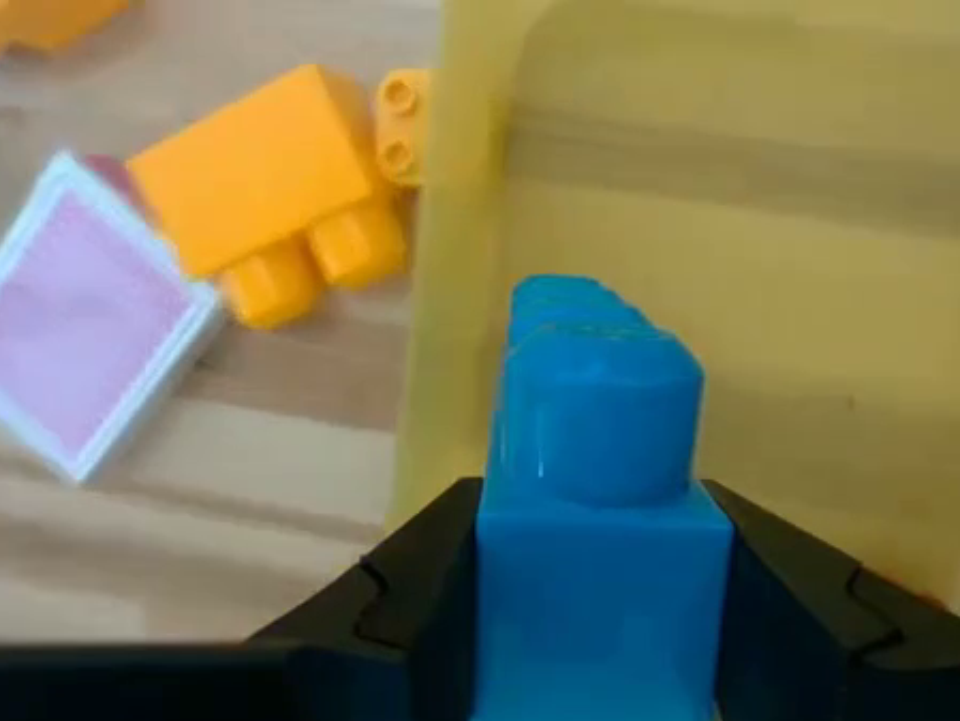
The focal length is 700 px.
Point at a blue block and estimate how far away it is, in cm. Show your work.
Location: (604, 531)
Edge pixels: (477, 521), (729, 530)
Span in pixels = √((729 − 477)² + (530 − 521)²) = 252 px
True span ≈ 3.0 cm
Distance = focal length × true span / span in pixels = 700 × 3.0 / 252 = 8.3 cm
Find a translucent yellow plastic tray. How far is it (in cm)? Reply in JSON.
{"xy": [875, 185], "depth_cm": 20.3}
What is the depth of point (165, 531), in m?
0.260
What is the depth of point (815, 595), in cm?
6.8
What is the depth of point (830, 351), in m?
0.216
